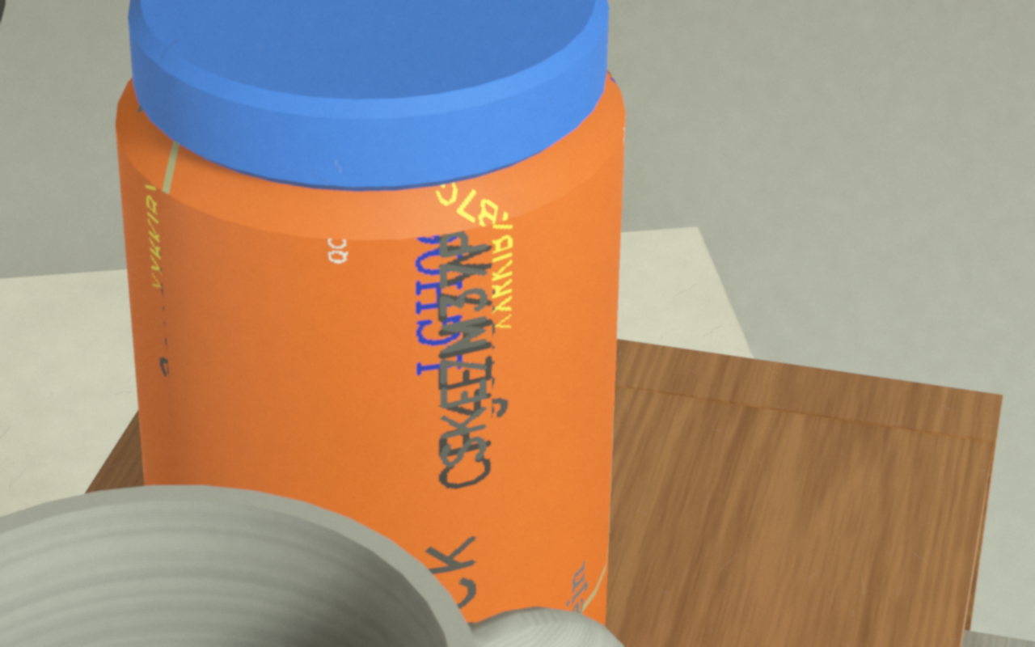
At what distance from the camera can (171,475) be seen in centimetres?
41.9

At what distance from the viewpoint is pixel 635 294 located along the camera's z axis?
1.587 metres

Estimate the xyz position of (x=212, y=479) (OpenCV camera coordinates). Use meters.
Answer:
(-0.047, 0.024, 0.409)

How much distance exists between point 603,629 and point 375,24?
10.6 cm

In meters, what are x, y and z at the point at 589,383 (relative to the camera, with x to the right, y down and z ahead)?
(0.011, 0.009, 0.414)

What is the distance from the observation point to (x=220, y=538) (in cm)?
31.9

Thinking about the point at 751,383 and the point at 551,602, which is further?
the point at 751,383

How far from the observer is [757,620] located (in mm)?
474

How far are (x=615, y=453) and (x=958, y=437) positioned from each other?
69 mm

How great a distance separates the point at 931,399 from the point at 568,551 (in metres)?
0.131

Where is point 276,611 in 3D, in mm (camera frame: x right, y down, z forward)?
(-30, 35, 323)

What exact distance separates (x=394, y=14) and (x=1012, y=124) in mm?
3088

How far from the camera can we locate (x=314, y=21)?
38.9 cm

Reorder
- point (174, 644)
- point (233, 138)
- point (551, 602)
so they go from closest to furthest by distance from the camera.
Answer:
point (174, 644), point (233, 138), point (551, 602)

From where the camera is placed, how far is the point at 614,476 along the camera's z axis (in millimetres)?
510

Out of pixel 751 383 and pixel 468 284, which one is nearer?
pixel 468 284

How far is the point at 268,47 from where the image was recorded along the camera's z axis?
1.253ft

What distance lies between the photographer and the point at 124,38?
3.573 metres

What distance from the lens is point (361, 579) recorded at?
12.29 inches

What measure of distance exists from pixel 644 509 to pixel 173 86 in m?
0.158

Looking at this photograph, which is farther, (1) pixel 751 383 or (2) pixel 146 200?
(1) pixel 751 383

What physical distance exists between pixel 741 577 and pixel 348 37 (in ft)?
0.488

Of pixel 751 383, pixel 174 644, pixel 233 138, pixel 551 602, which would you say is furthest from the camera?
pixel 751 383
